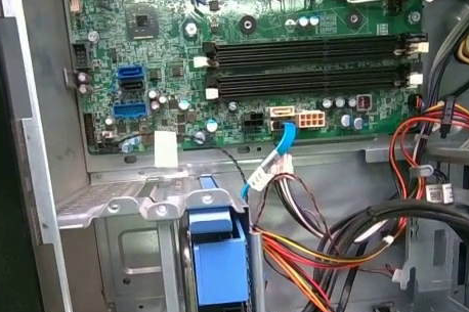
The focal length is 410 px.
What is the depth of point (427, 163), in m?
0.291
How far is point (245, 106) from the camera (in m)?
0.288
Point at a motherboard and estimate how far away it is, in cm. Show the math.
Pixel: (210, 54)
Opposite edges: (72, 61), (426, 49)
Span in the image = √((426 − 72)² + (61 − 49)²) = 354 px
Real span ≈ 23.8 cm
Distance from the camera = focal length × real span / span in the image = 410 × 23.8 / 354 = 27.6 cm
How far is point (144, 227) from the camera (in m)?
0.317
